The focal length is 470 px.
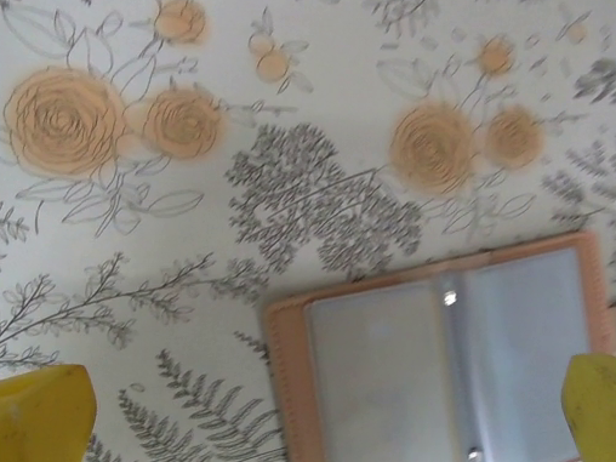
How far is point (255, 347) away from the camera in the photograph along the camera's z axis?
0.623 ft

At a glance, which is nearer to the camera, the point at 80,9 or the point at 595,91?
the point at 80,9

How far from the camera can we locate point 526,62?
0.708 feet

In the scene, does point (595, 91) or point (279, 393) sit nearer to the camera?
point (279, 393)

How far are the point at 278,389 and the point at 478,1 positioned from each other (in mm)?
192

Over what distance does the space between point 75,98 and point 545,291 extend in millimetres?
211

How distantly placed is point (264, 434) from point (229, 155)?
112mm

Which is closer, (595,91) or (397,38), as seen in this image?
(397,38)

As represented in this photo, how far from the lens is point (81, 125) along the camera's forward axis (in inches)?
6.80

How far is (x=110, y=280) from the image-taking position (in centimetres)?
17.7

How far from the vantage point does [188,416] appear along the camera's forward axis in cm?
18.5

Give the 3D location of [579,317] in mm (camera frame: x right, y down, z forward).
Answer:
(125, 40, 216)

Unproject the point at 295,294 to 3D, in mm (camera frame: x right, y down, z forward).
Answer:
(-5, 26, 194)

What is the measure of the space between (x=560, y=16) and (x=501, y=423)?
193mm

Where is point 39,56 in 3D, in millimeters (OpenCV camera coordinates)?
(-97, -63, 169)

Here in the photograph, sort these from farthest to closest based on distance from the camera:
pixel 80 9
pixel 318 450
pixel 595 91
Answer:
1. pixel 595 91
2. pixel 318 450
3. pixel 80 9

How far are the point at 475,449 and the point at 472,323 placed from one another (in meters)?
0.057

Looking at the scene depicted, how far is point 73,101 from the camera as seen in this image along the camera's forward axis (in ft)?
0.564

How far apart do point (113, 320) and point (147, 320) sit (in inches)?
0.47

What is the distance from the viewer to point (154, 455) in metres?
0.182

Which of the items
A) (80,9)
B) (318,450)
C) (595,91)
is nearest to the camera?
(80,9)

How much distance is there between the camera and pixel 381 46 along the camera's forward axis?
199 mm

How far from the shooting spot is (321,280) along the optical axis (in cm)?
19.6
